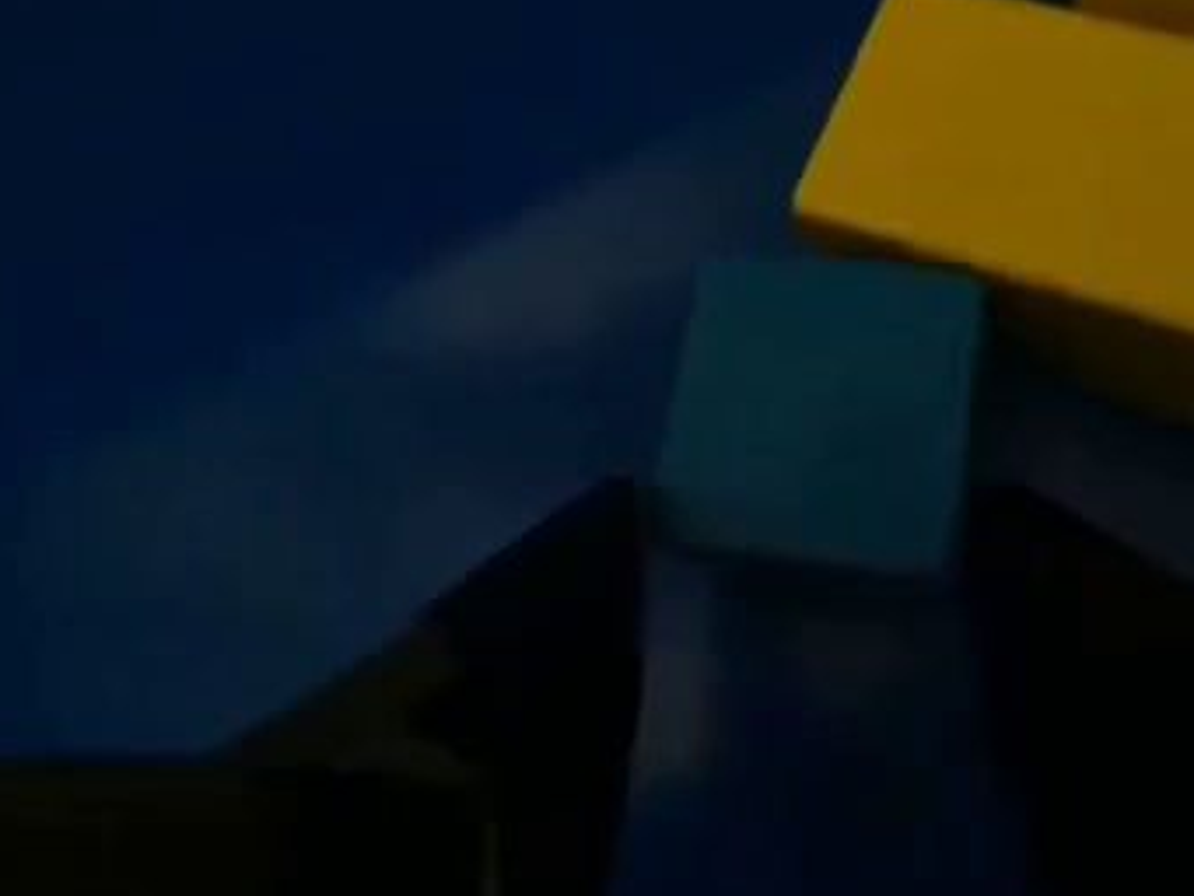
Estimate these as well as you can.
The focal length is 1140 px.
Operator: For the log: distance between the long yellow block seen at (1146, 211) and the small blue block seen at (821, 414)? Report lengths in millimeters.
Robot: 33 mm
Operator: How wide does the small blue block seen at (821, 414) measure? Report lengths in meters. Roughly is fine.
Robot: 0.03 m
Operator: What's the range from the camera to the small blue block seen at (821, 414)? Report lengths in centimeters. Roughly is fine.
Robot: 10 cm
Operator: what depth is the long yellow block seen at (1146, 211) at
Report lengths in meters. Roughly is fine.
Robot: 0.10 m
